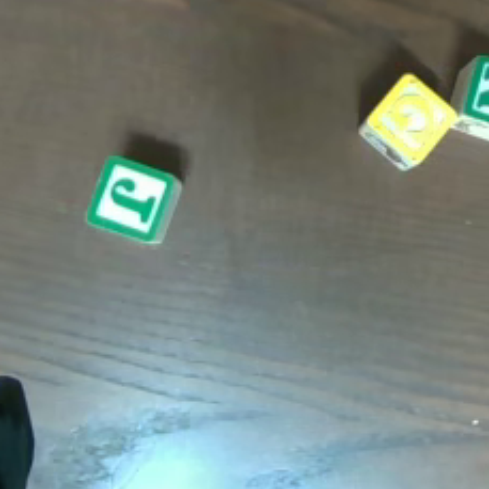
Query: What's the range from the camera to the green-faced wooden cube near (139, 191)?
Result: Approx. 29.0 cm.
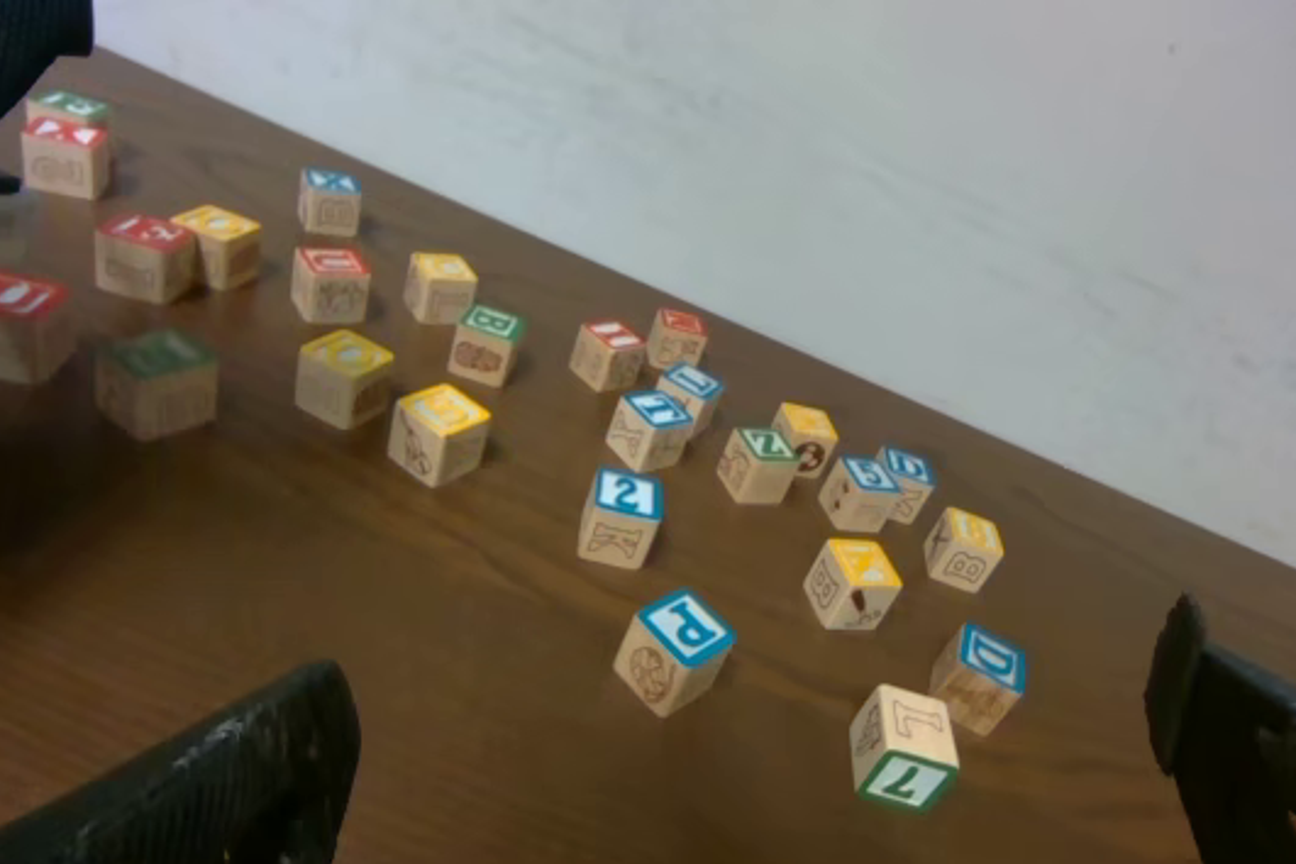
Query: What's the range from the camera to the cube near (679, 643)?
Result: Approx. 28.9 cm.
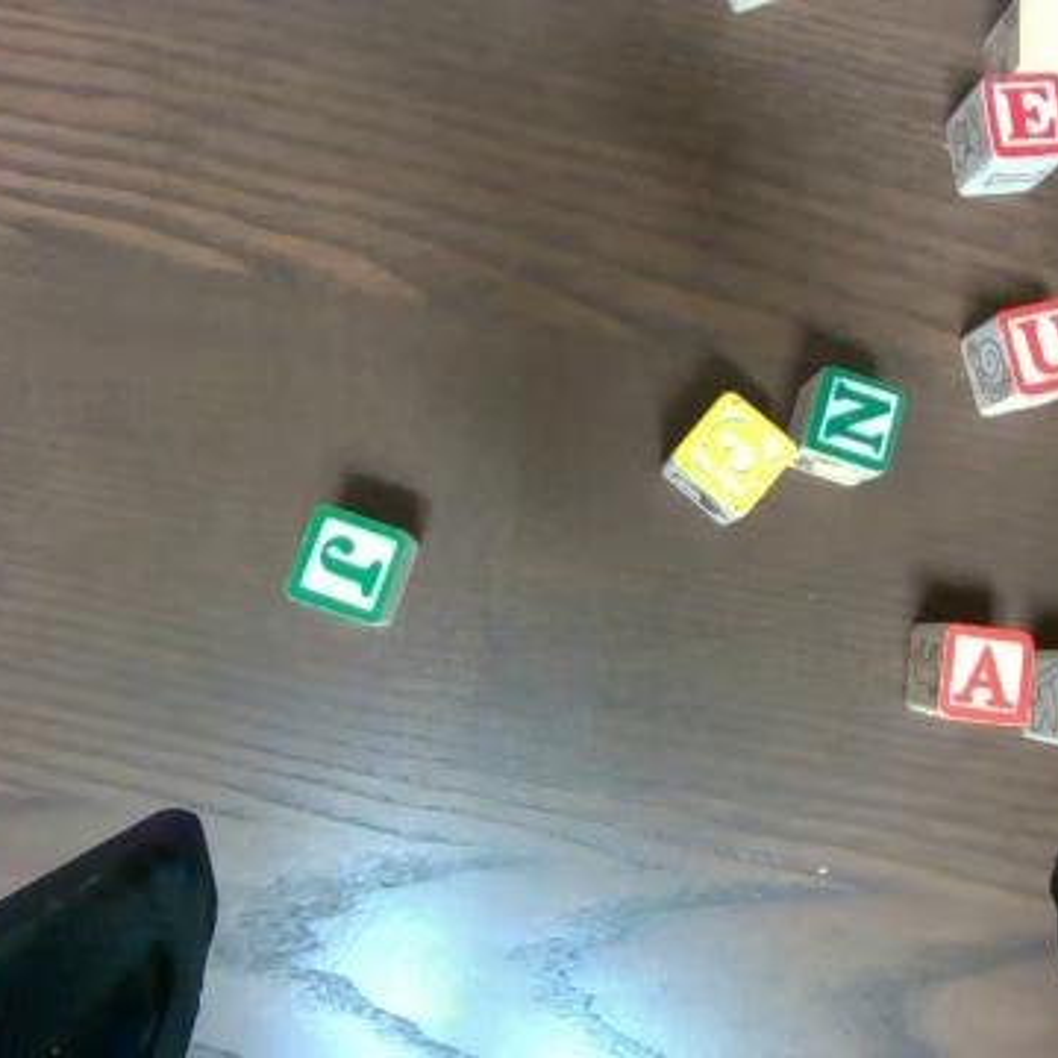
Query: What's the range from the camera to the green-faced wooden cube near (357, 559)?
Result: Approx. 29.1 cm.
